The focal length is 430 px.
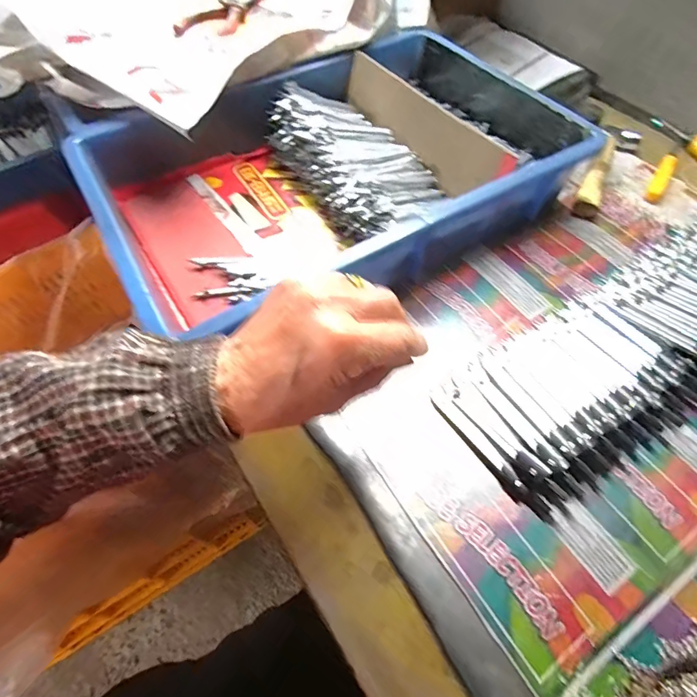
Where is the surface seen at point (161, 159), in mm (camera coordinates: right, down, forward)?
(-199, -202, 455)

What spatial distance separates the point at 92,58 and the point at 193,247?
19.2 cm

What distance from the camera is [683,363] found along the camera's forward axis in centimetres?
33.1

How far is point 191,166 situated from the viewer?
1.558 ft

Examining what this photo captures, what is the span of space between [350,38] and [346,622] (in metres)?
0.553

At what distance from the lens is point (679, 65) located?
1.591ft

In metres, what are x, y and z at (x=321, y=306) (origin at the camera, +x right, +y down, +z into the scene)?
(-0.013, -0.020, 0.200)

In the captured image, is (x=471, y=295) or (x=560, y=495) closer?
(x=560, y=495)

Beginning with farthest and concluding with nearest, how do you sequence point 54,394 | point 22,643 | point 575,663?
1. point 22,643
2. point 575,663
3. point 54,394

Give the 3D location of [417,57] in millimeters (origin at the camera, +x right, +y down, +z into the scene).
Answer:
(85, -357, 524)

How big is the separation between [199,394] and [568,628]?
25.4cm

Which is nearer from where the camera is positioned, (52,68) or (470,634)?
(470,634)

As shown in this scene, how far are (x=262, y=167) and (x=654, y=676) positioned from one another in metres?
0.543

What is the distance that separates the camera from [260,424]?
0.218 m

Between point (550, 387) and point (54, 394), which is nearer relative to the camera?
point (54, 394)

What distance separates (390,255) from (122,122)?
12.05 inches

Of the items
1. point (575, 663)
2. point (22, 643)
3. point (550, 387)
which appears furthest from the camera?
point (22, 643)

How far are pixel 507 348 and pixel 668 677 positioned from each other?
22.2 cm

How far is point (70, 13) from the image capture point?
41.1 cm

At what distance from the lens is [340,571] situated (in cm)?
27.5

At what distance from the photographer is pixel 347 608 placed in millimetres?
264

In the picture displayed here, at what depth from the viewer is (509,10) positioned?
0.617m

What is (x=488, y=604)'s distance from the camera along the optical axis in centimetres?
25.9
